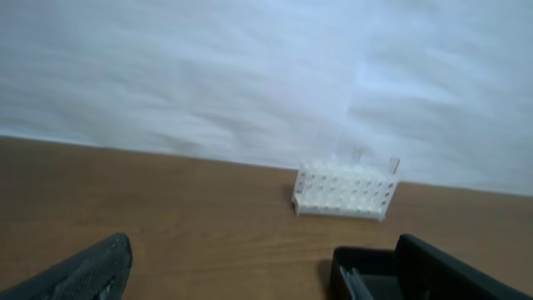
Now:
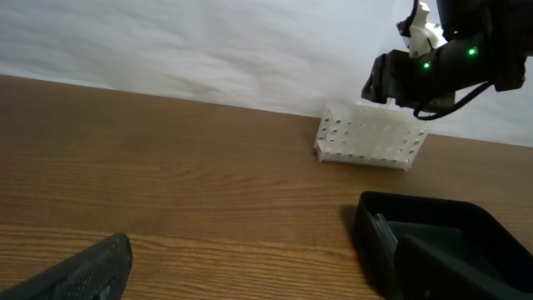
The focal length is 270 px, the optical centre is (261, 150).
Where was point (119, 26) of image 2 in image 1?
[107, 89]
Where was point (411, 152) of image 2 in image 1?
[384, 202]
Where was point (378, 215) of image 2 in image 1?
[353, 269]
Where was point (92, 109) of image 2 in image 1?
[75, 168]
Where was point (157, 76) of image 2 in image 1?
[142, 133]
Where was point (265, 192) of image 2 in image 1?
[243, 250]
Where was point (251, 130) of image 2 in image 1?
[231, 185]
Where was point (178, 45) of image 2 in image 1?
[162, 105]
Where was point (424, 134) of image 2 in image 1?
[394, 185]
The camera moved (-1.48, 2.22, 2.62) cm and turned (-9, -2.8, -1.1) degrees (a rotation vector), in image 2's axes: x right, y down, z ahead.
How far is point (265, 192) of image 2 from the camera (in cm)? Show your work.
In image 1: (243, 250)
Lens distortion: small
With the camera's turn undone = (243, 250) rotated by (9, 2.8, 1.1) degrees = (255, 204)
Disparity in y = 204 - 192 = 12 px
Pixels from centre = 204 - 150 = 54 px
Depth = (focal length · move down - pixels from centre · move ahead) / disparity = (270 · 2.22 - 54 · 2.62) / 12 = (599.4 - 141.48) / 12 = 457.92 / 12 = 38.2 cm
